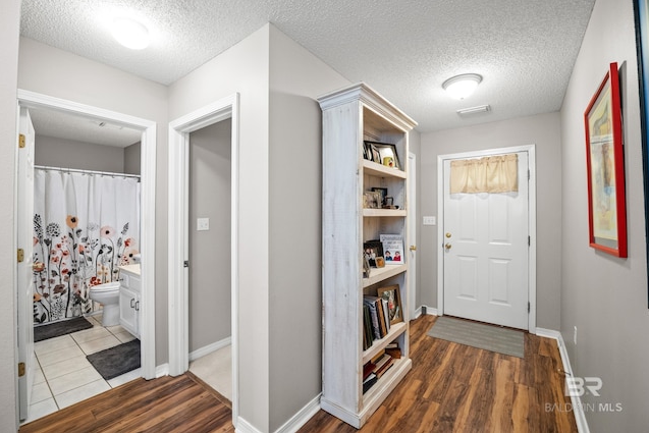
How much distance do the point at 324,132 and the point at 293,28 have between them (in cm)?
63

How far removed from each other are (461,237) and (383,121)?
7.02 ft

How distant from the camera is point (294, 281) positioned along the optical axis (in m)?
1.78

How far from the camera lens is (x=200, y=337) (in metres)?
2.66

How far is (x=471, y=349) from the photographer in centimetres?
280

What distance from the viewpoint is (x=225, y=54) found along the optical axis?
192 cm

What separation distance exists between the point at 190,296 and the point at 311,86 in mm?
2040

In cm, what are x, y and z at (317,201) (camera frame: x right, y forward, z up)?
(-5, 196, 10)

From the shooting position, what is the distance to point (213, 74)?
79.2 inches

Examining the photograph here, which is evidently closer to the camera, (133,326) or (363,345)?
(363,345)

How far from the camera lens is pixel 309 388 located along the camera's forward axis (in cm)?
189

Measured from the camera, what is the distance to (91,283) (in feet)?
12.8

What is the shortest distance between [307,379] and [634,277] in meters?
1.72

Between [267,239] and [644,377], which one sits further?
[267,239]

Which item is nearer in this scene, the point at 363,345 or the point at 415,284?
the point at 363,345

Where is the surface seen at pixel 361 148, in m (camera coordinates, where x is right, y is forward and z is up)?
(0.23, 1.80, 0.43)

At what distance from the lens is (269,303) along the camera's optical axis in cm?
162

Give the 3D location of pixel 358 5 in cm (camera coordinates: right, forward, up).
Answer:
(18, 152, 113)

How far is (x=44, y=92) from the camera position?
1.81 m

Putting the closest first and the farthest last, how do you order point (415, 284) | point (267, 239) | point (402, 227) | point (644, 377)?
1. point (644, 377)
2. point (267, 239)
3. point (402, 227)
4. point (415, 284)

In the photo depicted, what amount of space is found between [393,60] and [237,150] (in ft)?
4.28

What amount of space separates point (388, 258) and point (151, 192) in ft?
6.56

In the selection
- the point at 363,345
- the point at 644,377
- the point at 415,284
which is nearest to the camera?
the point at 644,377
